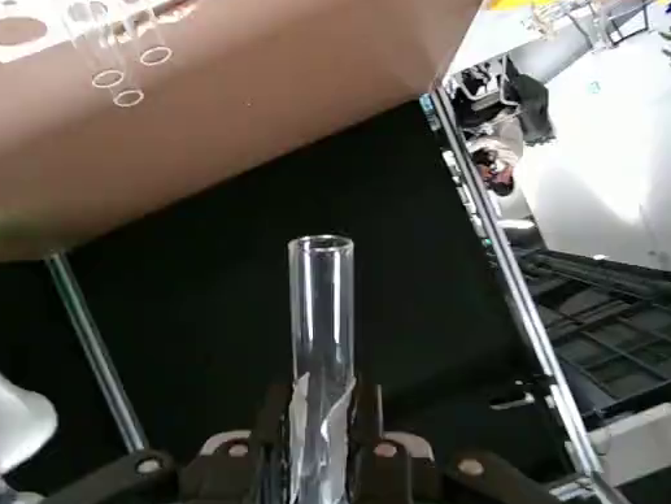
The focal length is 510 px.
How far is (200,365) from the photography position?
144.8cm

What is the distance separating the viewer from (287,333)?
1.432 metres

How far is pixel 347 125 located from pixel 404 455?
1.286 meters

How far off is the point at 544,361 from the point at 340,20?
1.047 meters

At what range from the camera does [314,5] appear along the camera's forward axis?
23.34 inches

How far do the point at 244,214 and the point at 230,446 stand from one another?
1.338m

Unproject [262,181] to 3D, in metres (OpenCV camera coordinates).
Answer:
(-0.202, -0.198, 1.414)

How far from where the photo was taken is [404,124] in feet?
4.527

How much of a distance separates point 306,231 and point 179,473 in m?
1.308

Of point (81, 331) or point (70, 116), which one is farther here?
point (81, 331)

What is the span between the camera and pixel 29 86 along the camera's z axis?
1.676 ft

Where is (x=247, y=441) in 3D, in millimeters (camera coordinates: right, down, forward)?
(-20, 43, 115)

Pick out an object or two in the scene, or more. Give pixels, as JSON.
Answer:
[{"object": "clear glass test tube", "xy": [319, 316]}]

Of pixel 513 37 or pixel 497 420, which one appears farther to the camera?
pixel 497 420

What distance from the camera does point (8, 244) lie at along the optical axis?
1117mm

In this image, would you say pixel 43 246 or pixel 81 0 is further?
pixel 43 246

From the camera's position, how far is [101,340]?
1461 mm

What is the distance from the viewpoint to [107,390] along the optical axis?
4.692ft
